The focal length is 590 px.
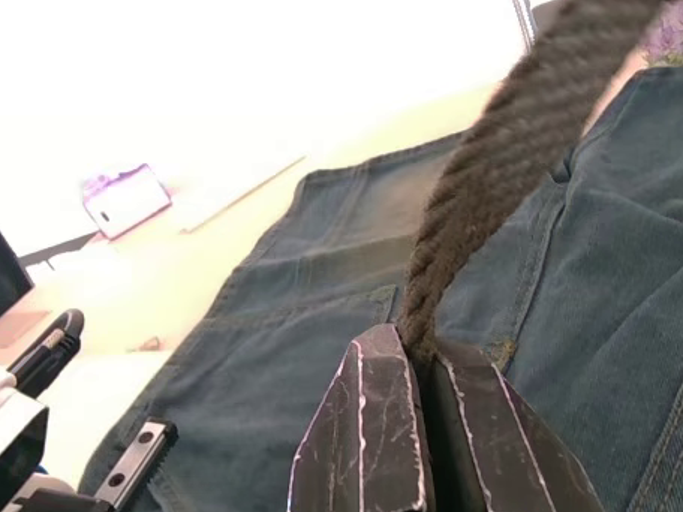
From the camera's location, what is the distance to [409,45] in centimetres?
79.5

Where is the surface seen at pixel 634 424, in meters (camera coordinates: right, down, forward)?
(0.103, 0.060, 0.199)

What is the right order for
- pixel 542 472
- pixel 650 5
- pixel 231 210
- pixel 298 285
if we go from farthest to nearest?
pixel 231 210, pixel 298 285, pixel 650 5, pixel 542 472

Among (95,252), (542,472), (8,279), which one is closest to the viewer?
(542,472)

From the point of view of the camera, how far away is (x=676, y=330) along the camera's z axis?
22.2cm

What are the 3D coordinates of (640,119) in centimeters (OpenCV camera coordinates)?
(19.1, -8.8, 36.7)

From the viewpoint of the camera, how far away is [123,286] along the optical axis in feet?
1.943

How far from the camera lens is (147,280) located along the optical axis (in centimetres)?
57.6

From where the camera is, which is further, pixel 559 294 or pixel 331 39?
pixel 331 39

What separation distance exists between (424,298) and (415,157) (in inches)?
17.34

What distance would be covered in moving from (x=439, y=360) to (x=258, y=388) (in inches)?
10.61

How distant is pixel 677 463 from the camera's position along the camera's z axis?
18.1 cm

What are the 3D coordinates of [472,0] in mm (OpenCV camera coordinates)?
(164, -318, 734)

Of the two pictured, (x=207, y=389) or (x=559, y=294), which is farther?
(x=207, y=389)

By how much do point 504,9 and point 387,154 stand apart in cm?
32.0

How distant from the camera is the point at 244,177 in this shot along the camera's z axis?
712 mm

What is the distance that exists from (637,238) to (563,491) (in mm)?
242

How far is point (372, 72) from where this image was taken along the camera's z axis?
0.836 metres

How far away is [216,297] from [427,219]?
39.1 centimetres

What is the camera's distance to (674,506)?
0.559 ft

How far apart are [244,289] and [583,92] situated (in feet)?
1.242

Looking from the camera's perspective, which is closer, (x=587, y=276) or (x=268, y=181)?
(x=587, y=276)

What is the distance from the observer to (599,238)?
0.279m
